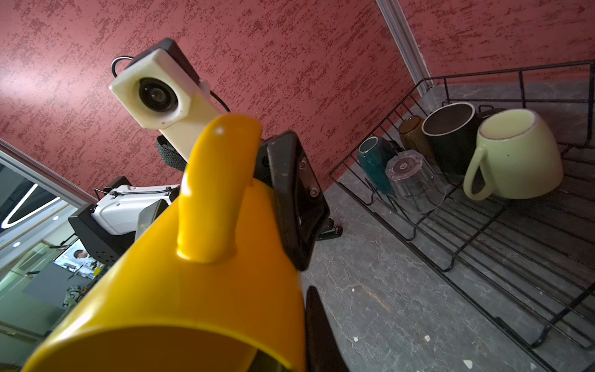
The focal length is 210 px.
Q1. what is distance of the surface at 450,233 to the camera
A) 35 cm B) 5 cm C) 19 cm D) 10 cm
A1. A)

Q2. If I'm looking through this camera, how far away is the surface at 79,58?
A) 52 cm B) 26 cm
A2. A)

Q3. How far from the camera would you say the surface at 172,73 is?
A) 12 cm B) 22 cm
A3. A)

Q4. Estimate depth: the surface at 487,339.
A) 27 cm B) 6 cm C) 13 cm D) 55 cm
A4. A)

Q5. How far is the surface at 277,206 from the surface at 79,58?
A) 74 cm B) 34 cm
A5. A)

Q6. Kindly provide the distance between the surface at 172,73 and the surface at 450,233.
A) 43 cm B) 25 cm C) 14 cm
A6. A)

Q7. what is distance of the surface at 283,75 to the camera
A) 63 cm B) 122 cm
A7. A)

